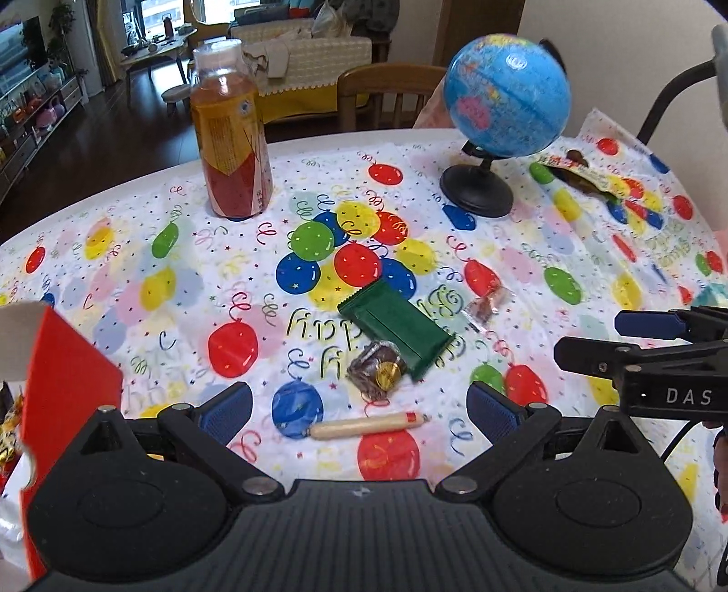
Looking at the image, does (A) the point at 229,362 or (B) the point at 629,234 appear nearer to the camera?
(A) the point at 229,362

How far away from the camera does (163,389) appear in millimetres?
234

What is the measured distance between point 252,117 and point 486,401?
28.8cm

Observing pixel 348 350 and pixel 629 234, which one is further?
pixel 629 234

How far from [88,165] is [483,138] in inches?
101.55

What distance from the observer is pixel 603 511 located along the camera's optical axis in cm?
4.0

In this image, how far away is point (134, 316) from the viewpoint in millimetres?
268

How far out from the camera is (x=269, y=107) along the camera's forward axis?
1543 mm

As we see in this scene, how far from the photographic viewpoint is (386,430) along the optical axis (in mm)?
228

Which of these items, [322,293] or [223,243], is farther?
[223,243]

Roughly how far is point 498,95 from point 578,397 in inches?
10.83

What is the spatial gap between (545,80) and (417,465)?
0.339m

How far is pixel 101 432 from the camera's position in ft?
0.232

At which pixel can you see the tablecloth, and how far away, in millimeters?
(523, 254), 338 millimeters

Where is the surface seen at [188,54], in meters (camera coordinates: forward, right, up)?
(2.581, -1.843, 2.672)

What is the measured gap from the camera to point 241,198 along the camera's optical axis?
319mm

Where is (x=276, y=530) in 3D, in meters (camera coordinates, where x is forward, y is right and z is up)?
(0.045, -0.013, -0.037)

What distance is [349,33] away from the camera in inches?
55.10
